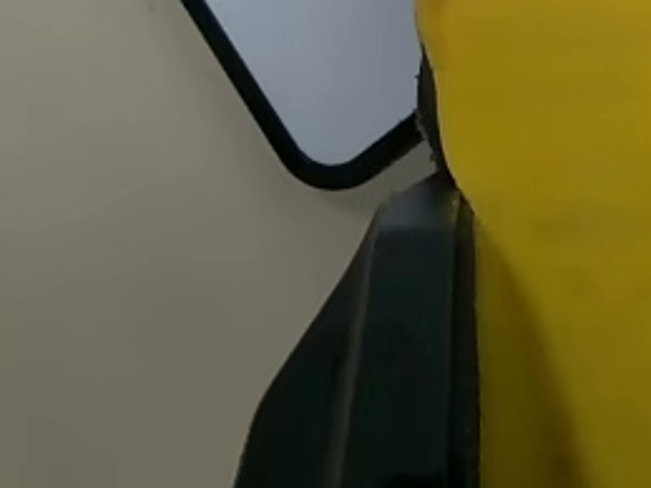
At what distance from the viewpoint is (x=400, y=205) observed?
8.6 centimetres

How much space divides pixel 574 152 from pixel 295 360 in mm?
29

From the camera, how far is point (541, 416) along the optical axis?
0.078 m

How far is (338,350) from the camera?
7.2 cm

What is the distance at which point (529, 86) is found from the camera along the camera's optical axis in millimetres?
84

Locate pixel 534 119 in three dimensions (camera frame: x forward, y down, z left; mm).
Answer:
(83, -11, -18)

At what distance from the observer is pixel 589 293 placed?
0.256ft

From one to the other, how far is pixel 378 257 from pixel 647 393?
23 millimetres

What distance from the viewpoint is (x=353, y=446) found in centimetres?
6.4

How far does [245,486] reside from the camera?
0.217ft

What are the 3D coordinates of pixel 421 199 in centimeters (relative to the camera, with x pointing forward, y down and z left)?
(8.6, -0.4, -0.8)

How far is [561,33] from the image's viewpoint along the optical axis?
84mm

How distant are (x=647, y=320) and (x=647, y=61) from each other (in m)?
0.022

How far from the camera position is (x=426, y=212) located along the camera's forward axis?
0.275 feet

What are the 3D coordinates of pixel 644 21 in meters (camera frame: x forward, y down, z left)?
(0.083, -0.019, -0.028)
